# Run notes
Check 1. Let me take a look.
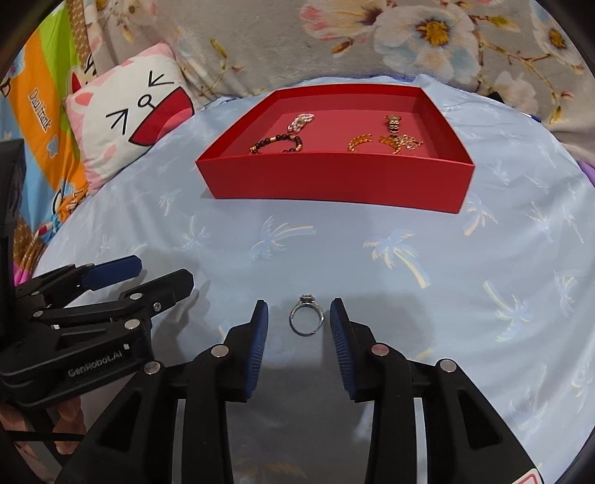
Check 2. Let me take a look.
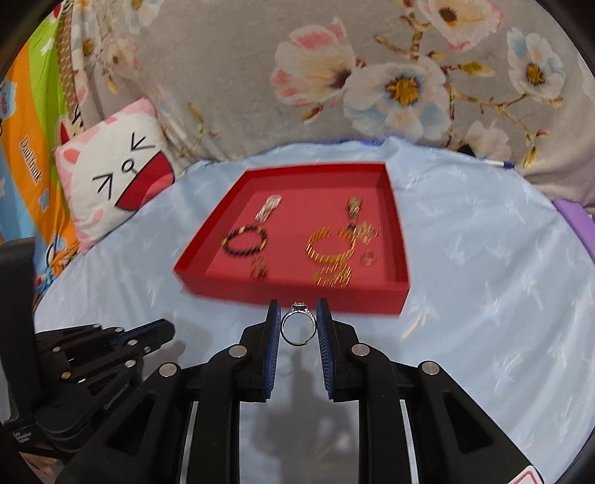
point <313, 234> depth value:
0.298 meters.
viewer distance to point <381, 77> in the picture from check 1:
0.349 meters.
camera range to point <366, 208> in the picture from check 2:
0.326 meters.
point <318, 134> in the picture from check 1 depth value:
0.275 meters.
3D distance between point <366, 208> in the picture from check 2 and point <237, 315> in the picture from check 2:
0.231 meters.
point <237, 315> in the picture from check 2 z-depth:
0.233 meters.
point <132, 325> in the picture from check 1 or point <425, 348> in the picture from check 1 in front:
Point <132, 325> in the picture from check 1.
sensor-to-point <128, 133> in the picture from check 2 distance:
0.418 meters.
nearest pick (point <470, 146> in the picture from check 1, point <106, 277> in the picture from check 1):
Point <106, 277> in the picture from check 1.
